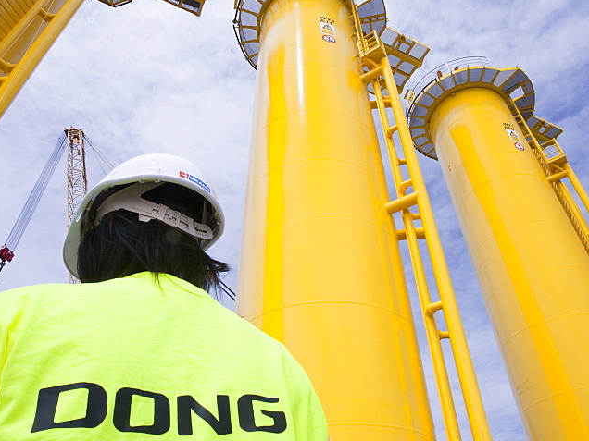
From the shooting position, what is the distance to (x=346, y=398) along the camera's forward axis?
4.33 m

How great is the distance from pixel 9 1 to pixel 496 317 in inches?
446

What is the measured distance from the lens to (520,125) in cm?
1535

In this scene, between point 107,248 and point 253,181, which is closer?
point 107,248

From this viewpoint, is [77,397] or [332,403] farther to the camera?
[332,403]

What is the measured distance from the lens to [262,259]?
5819mm

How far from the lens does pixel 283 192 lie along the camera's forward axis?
6.26m

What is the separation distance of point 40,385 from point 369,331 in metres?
4.10

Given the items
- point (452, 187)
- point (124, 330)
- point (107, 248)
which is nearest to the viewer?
point (124, 330)

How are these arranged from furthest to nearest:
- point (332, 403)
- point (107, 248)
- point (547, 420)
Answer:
1. point (547, 420)
2. point (332, 403)
3. point (107, 248)

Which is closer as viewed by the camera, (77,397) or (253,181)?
(77,397)

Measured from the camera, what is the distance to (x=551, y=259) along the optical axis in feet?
34.3

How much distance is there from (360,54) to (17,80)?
571 centimetres

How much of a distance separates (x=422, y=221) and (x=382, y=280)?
2.82ft

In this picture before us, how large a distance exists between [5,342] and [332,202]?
16.5ft

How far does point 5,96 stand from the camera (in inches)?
195

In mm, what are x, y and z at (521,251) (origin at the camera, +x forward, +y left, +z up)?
(10972, -5365, -737)

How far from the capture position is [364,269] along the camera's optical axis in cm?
538

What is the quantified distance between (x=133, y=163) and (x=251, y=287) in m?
3.75

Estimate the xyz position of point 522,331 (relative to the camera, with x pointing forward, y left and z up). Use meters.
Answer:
(10.30, -5.04, -2.44)

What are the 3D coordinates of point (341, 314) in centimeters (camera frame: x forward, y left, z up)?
(490, -49, -97)

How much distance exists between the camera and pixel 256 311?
17.7ft

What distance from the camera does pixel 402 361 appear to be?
4892 millimetres
